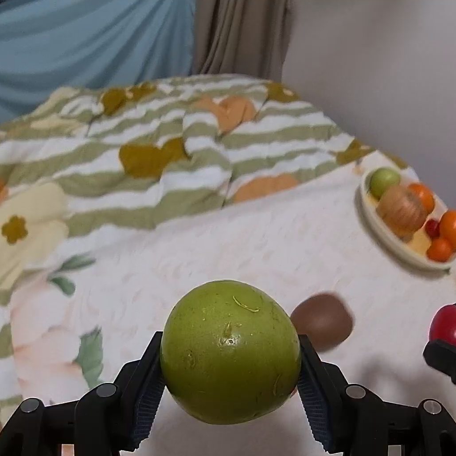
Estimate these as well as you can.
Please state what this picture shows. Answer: The picture shows a black gripper holding a round green fruit above a bed, with other fruit nearby.
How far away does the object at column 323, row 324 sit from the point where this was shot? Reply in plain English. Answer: 0.227 metres.
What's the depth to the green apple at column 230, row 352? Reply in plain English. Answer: That's 0.081 metres.
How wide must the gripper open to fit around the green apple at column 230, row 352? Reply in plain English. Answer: My estimate is 0.050 metres.
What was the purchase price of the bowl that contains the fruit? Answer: The price of the bowl cannot be determined from the photo.
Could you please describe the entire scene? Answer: A black gripper in the foreground holds a round green fruit, and a smooth brown object lies just behind it. A bowl of assorted fruit rests to the right on a light floral sheet, and a red object is partly visible at the right edge. Behind them are a striped floral cover, blue and brown fabric hangings, and a plain wall.
